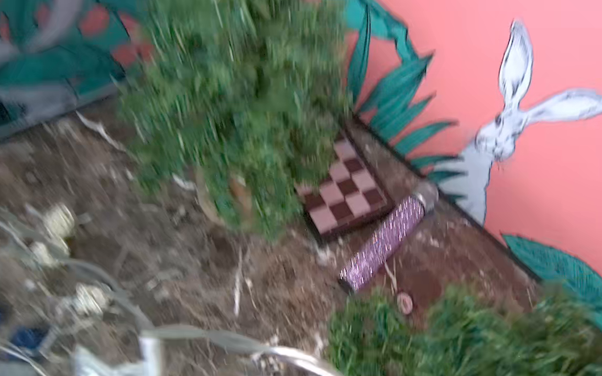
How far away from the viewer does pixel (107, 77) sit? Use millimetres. 675 millimetres
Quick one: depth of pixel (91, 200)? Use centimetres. 52.6 centimetres
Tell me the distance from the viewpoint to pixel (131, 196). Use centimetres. 53.8 centimetres
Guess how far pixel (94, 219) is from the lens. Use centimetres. 51.3 centimetres
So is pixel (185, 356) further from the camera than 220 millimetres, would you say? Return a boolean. True
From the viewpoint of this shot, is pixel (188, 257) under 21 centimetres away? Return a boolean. False
